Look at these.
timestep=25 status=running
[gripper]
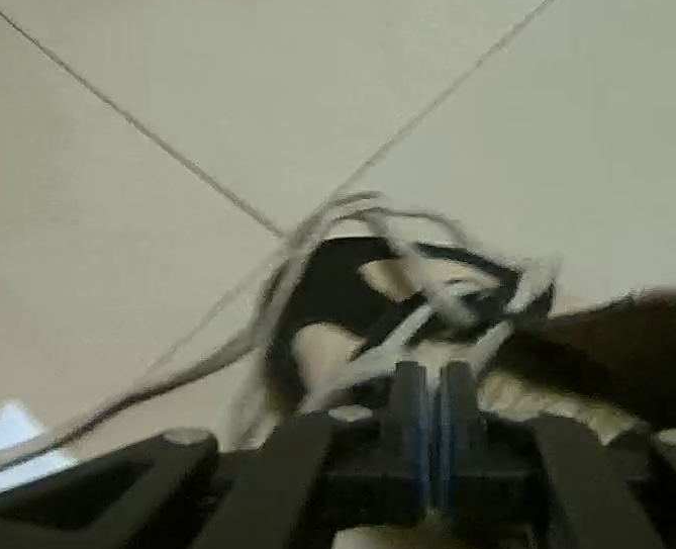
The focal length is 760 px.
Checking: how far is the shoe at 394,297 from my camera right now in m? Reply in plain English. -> Looking through the camera, the shoe at 394,297 is about 0.249 m away.
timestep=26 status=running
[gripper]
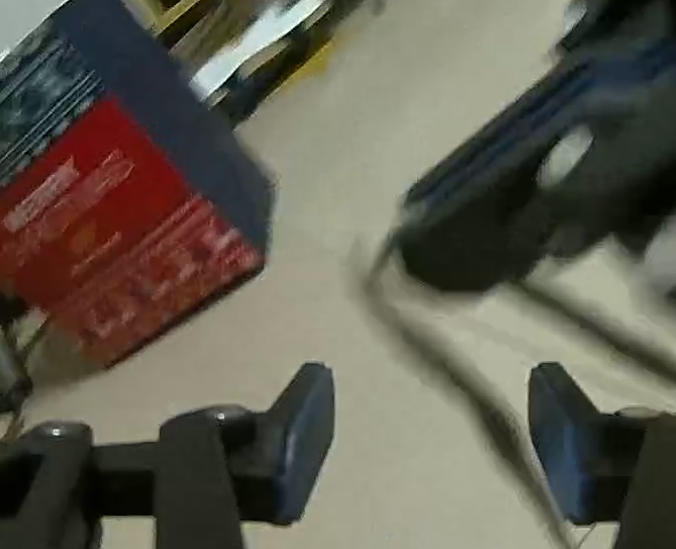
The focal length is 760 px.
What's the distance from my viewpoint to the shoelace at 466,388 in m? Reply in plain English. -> The shoelace at 466,388 appears at a camera distance of 0.424 m.
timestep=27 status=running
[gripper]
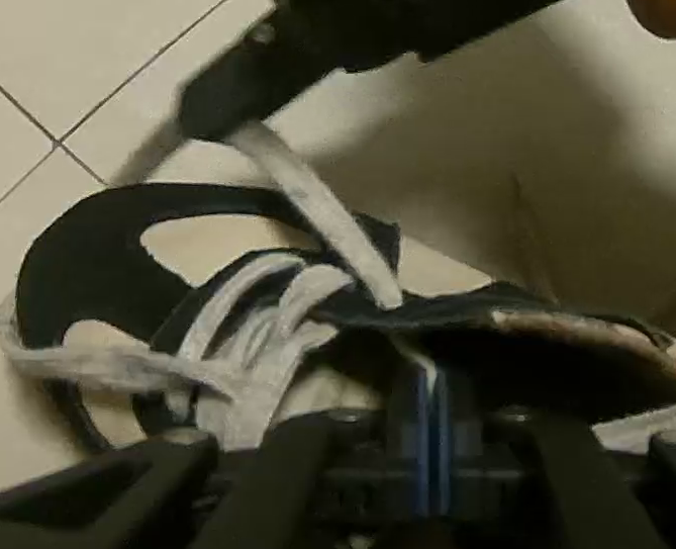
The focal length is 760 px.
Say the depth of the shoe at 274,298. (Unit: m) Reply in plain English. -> The camera depth at the shoe at 274,298 is 0.174 m.
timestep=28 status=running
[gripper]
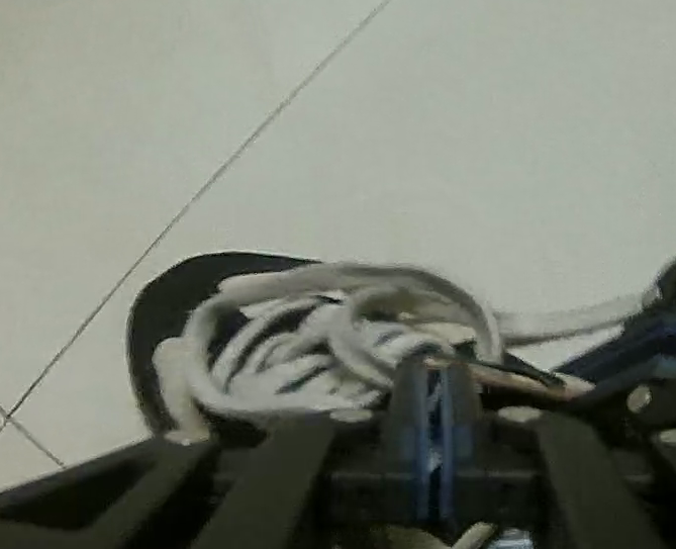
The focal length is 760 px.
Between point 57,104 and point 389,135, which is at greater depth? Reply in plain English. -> In terms of distance to the camera, between point 57,104 and point 389,135 the larger belongs to point 57,104.
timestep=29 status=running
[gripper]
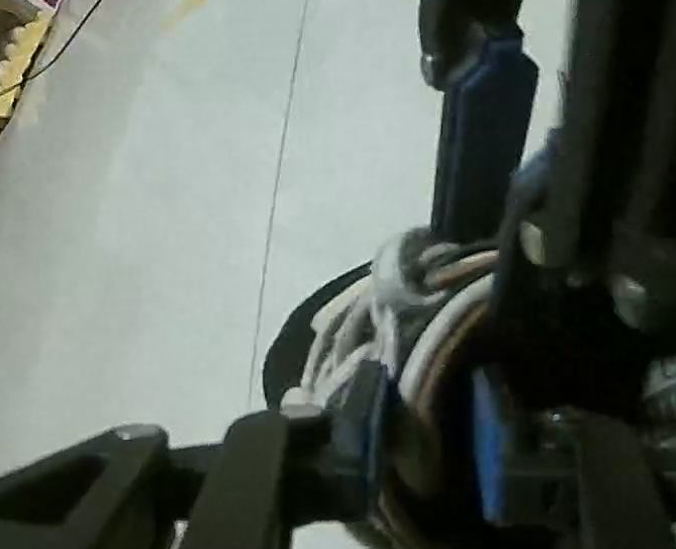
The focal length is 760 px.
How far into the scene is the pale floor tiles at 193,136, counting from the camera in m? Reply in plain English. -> The picture puts the pale floor tiles at 193,136 at a depth of 0.573 m.
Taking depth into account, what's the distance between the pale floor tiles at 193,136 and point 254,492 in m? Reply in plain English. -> Measured point to point, the pale floor tiles at 193,136 and point 254,492 are 0.513 m apart.
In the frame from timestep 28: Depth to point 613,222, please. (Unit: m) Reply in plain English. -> Along the camera's viewing axis, point 613,222 is 0.325 m out.
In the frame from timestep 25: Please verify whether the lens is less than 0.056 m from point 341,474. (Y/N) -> N
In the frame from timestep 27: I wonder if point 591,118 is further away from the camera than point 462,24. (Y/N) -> Y
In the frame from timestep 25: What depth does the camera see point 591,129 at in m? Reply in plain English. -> The camera sees point 591,129 at a depth of 0.345 m.
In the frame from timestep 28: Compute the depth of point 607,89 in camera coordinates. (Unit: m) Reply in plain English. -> Point 607,89 has a depth from the camera of 0.374 m.
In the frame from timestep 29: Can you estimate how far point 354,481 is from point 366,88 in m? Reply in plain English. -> The real-world distance between point 366,88 and point 354,481 is approximately 0.335 m.
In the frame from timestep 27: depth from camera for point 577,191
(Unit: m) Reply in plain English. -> The z-distance from the camera to point 577,191 is 0.254 m.
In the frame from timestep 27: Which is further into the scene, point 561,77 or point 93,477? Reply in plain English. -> Of point 561,77 and point 93,477, the one with the larger depth is point 561,77.
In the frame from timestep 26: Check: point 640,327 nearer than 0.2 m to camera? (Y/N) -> N
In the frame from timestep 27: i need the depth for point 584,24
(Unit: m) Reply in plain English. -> The distance between the lens and point 584,24 is 0.288 m.
